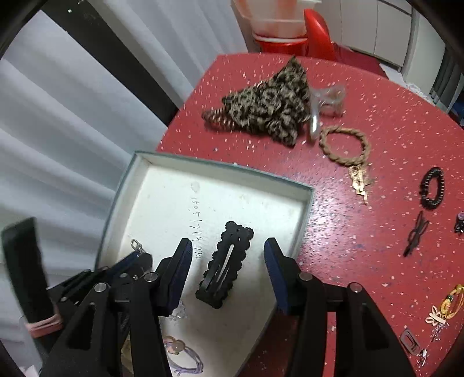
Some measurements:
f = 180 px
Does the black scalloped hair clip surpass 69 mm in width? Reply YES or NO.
NO.
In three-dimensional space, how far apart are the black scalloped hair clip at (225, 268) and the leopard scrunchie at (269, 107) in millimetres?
161 mm.
